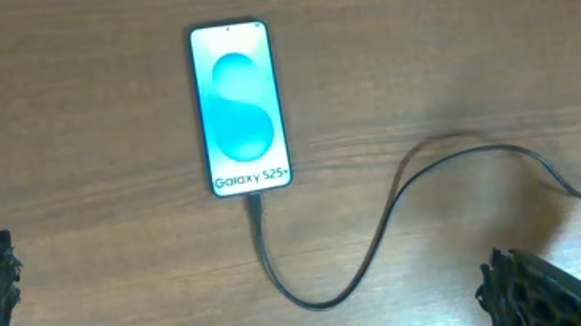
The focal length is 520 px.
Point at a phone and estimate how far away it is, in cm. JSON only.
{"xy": [230, 45], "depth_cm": 48.6}
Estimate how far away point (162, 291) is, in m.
0.454
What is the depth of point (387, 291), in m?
0.489
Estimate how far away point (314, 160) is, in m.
0.494
